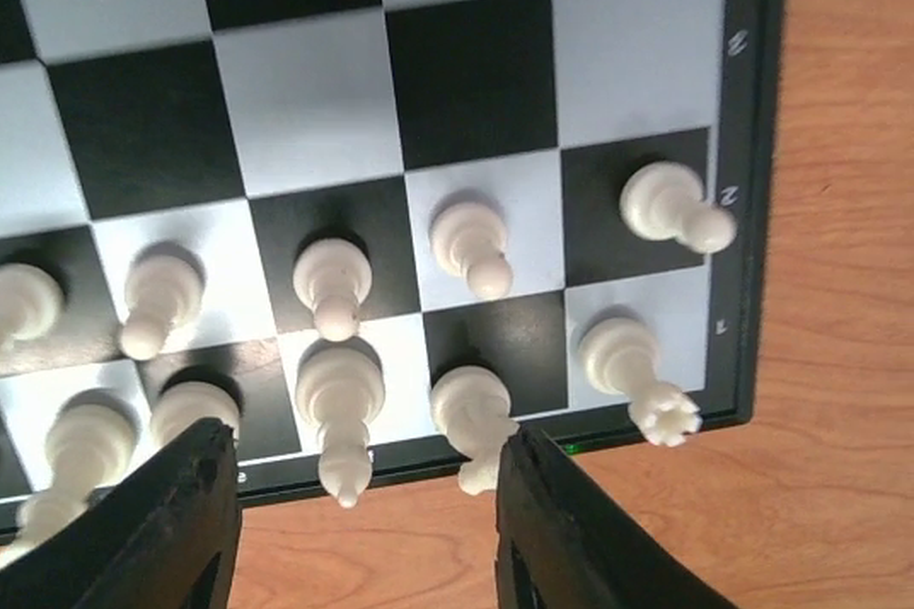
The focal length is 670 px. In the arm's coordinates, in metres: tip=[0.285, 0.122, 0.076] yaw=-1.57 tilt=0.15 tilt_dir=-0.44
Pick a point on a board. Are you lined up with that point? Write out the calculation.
Board: at (237, 40)
Where the gripper would land: (363, 298)
Offset right in the picture ≈ -0.022 m
Offset up in the picture ≈ 0.054 m
Picture right, in the arm's axes = (cos(yaw), sin(yaw)) = (cos(-1.57), sin(-1.57)) = (0.001, -1.000)
Picture up, in the arm's axes = (-sin(yaw), cos(yaw)) = (1.000, 0.001)
Move = offset right × picture right + offset up × picture up = -0.022 × (0.001, -1.000) + 0.054 × (1.000, 0.001) = (0.054, 0.022) m
New position = tip + move = (0.285, 0.122) + (0.054, 0.022) = (0.339, 0.144) m
Length of the move = √(0.054² + 0.022²) = 0.058 m
Lined up (within 0.02 m)? 0.058 ≥ 0.02, so no
